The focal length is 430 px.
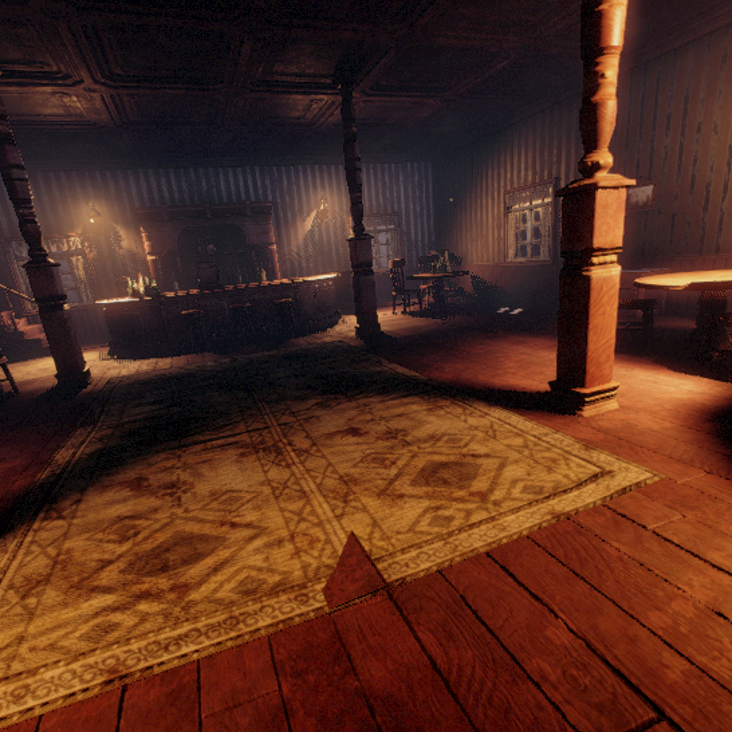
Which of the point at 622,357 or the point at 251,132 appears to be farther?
the point at 251,132

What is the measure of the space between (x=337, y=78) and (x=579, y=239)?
17.0ft

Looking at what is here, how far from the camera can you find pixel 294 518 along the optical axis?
7.36 feet

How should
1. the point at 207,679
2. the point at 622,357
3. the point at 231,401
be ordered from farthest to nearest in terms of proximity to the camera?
the point at 622,357, the point at 231,401, the point at 207,679

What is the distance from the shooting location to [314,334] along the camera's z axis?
8279 mm

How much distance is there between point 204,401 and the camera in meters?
4.46

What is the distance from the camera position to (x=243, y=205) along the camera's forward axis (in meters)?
10.5

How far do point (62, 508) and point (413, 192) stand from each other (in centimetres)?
1211

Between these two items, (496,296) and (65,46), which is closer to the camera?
(65,46)

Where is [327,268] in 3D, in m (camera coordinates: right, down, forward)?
(-1.08, -2.68, 12.10)

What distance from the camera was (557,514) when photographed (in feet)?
6.90

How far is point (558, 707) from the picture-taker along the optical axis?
4.03ft

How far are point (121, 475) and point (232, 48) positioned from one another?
211 inches

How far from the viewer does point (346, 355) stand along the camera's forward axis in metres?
5.94

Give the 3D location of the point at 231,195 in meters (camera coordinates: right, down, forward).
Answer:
(-3.36, -4.22, 10.82)

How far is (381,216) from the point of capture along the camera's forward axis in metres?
12.3

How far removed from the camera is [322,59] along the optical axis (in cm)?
606

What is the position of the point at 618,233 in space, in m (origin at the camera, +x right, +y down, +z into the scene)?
(1.77, -0.92, 3.09)

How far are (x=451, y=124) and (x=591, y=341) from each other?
27.5ft

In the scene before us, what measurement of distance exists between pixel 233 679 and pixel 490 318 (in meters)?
7.56

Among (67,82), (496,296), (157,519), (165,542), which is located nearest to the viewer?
(165,542)

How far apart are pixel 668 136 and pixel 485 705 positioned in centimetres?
829

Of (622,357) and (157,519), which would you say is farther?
(622,357)
